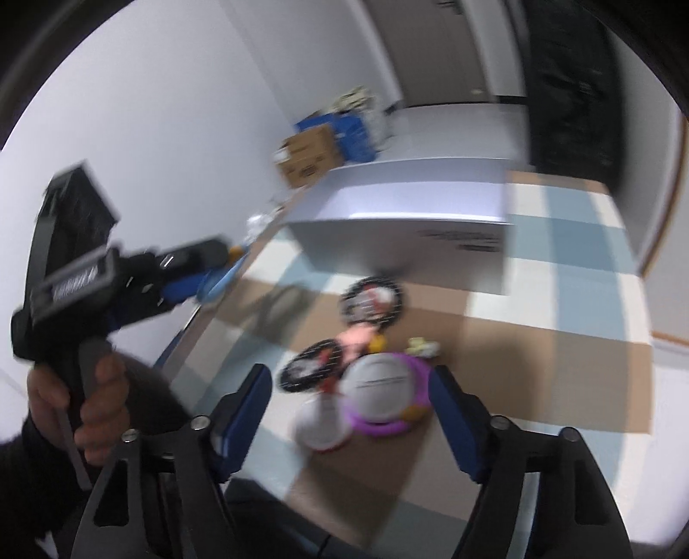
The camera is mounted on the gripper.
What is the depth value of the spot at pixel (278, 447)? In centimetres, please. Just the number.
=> 15.8
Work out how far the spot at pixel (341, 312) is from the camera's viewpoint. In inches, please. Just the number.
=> 8.3
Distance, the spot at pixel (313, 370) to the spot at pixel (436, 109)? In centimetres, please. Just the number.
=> 242.7
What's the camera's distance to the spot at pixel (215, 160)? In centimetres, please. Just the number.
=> 89.8
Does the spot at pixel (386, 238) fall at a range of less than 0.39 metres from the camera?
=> yes
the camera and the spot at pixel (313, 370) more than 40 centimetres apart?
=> no
